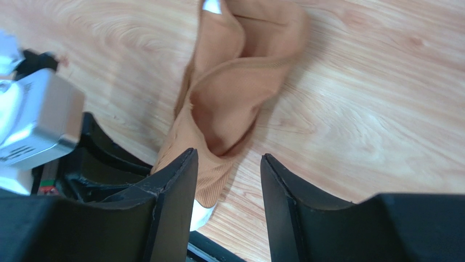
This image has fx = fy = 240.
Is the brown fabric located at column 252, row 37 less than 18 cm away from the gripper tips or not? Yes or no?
Yes
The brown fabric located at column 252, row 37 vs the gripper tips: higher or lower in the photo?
Higher
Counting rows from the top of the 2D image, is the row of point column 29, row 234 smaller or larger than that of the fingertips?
Larger
